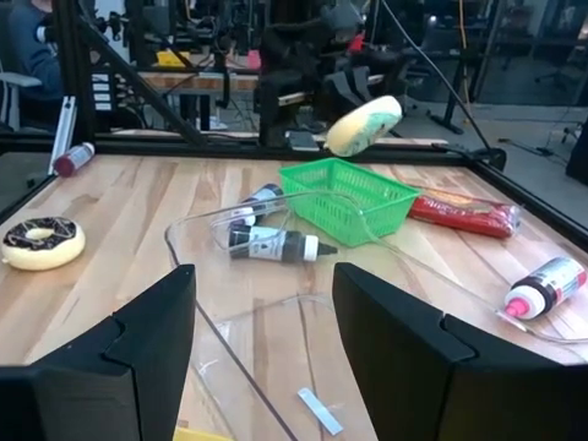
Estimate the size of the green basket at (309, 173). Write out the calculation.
Actual size ≈ 16.0 cm
Edge pixels: (280, 177), (400, 225)
Size in pixels = √((400 − 280)² + (225 − 177)²) = 129 px
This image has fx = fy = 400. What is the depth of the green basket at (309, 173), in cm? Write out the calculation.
Distance from the camera = focal length × actual size ÷ size in pixels = 400 × 16.0 ÷ 129 = 49.6 cm
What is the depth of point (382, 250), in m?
0.471
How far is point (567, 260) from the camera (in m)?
0.402
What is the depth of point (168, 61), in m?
1.861
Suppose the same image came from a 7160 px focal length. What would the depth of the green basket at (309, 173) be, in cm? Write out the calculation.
Distance from the camera = focal length × actual size ÷ size in pixels = 7160 × 16.0 ÷ 129 = 888.1 cm
